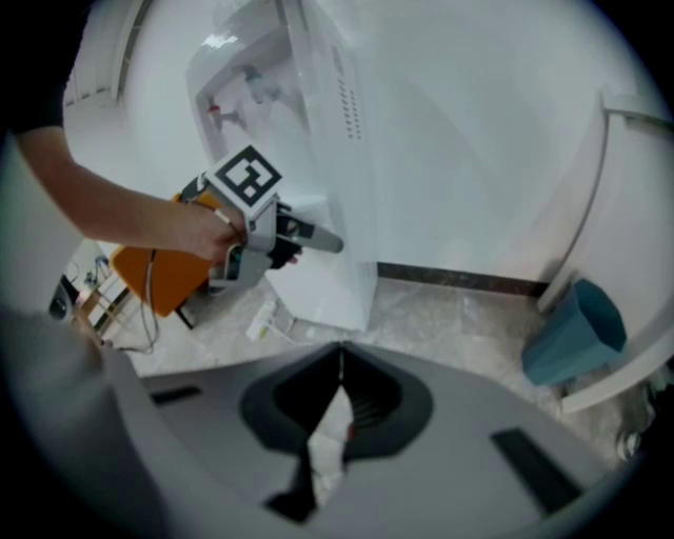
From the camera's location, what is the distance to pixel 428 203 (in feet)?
1.433

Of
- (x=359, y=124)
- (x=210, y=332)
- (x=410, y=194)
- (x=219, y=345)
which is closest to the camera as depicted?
(x=359, y=124)

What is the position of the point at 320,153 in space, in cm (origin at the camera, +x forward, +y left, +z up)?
(21.1, 3.3, 17.1)

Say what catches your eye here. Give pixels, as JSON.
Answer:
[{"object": "teal bin", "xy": [574, 332]}, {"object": "white water dispenser", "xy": [316, 159]}]

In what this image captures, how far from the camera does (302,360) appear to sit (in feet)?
0.245

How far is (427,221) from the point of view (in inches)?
18.69

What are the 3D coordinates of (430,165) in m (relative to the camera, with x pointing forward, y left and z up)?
(0.365, -0.246, 0.277)

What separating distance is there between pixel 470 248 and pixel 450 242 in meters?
0.080

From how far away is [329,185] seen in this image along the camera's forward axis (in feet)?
0.781

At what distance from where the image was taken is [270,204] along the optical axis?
15.8 centimetres

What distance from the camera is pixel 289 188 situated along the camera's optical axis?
0.285 metres

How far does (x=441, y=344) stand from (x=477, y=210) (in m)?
0.442

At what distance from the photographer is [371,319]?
56.4 centimetres

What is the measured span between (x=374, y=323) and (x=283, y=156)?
0.559 metres

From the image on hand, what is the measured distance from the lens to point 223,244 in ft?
0.515

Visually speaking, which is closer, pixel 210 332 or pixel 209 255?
pixel 209 255

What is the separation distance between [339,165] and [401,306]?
531mm

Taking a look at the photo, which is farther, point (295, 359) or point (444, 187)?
point (444, 187)
